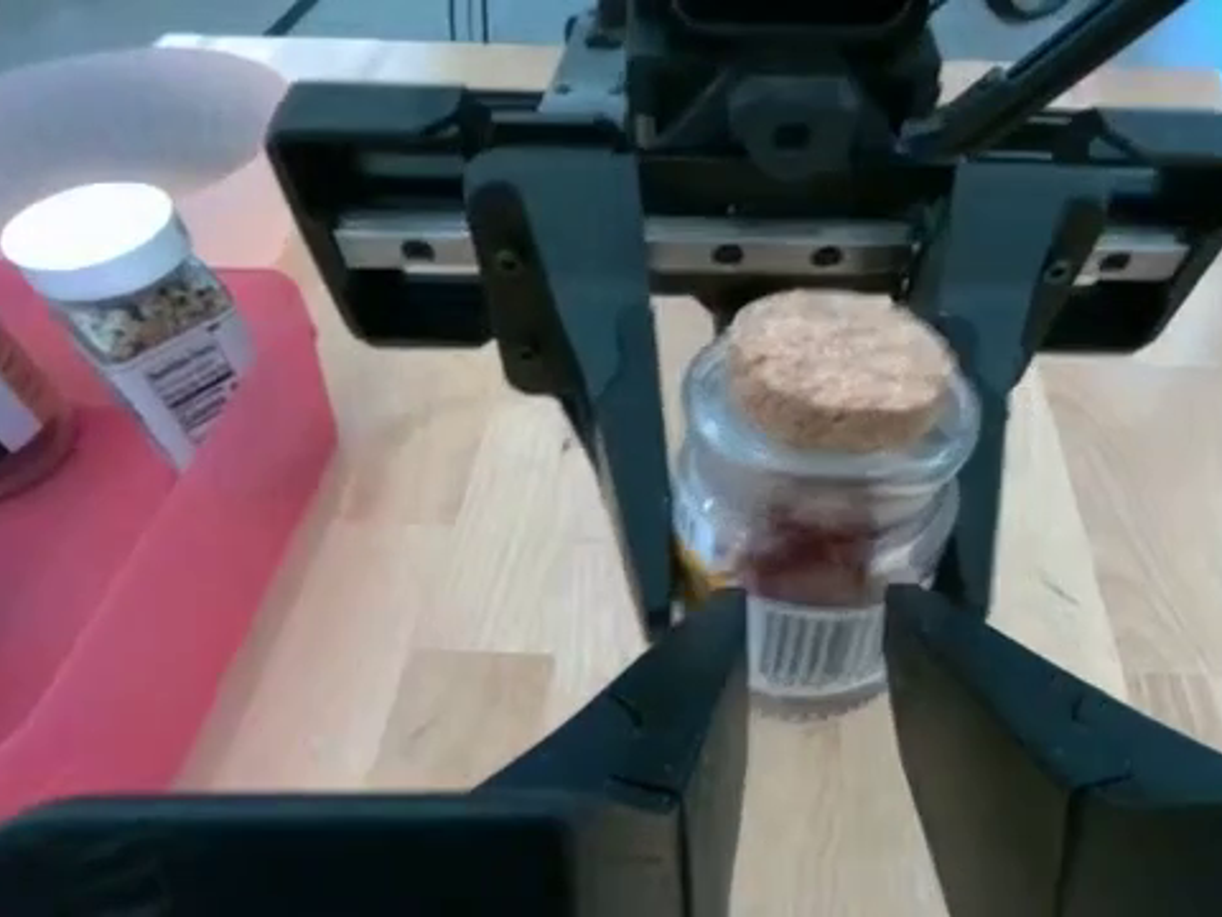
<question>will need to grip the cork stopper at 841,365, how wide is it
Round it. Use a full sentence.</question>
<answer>For the cork stopper at 841,365, the width is 1 in.</answer>
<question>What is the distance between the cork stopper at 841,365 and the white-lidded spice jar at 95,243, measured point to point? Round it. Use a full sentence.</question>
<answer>Measured in 3D, the distance from the cork stopper at 841,365 to the white-lidded spice jar at 95,243 is 10 in.</answer>
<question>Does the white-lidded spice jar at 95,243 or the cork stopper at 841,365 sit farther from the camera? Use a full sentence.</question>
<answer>For the white-lidded spice jar at 95,243 versus the cork stopper at 841,365, the deeper object is the white-lidded spice jar.</answer>
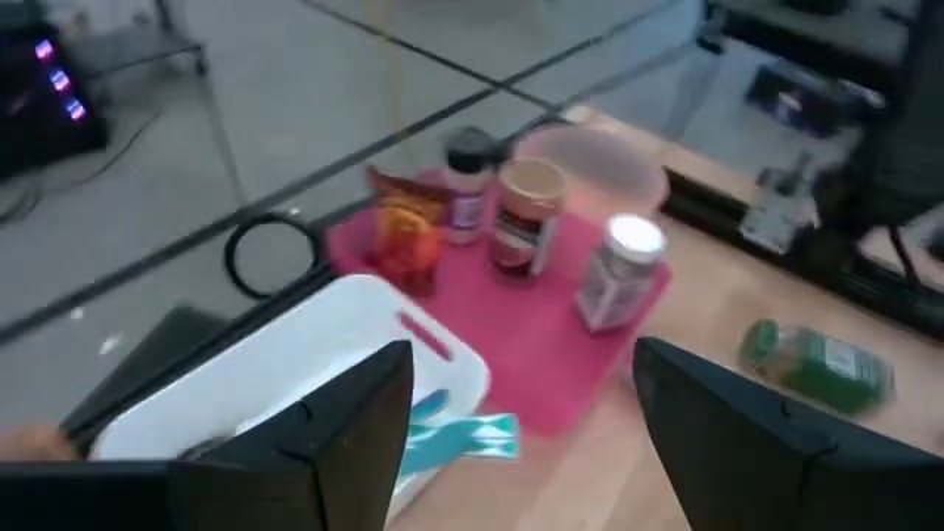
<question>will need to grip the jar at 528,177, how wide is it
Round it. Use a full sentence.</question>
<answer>For the jar at 528,177, the width is 2 in.</answer>
